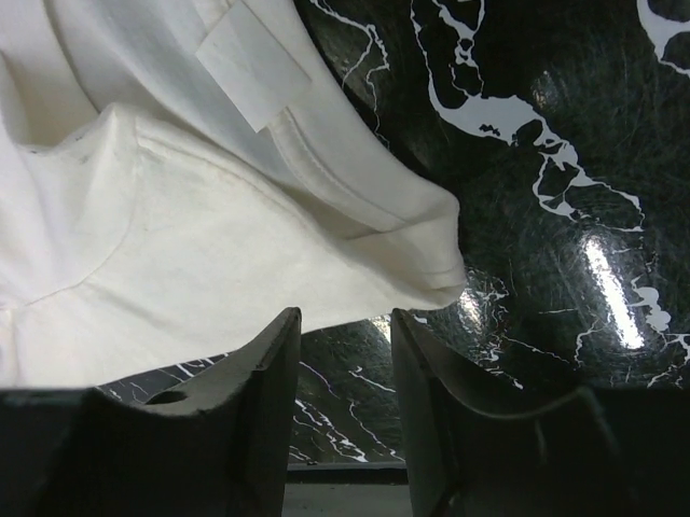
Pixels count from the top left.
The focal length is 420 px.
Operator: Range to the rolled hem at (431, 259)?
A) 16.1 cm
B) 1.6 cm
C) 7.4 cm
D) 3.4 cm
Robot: A) 16.1 cm
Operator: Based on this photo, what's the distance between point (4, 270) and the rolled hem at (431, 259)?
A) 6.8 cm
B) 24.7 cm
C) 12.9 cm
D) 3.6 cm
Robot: B) 24.7 cm
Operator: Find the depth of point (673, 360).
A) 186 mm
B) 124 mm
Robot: A) 186 mm
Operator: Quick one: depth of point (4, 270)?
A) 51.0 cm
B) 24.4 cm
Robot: B) 24.4 cm
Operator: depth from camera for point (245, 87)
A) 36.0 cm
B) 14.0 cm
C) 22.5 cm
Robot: B) 14.0 cm
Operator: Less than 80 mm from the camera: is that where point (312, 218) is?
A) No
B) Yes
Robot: A) No
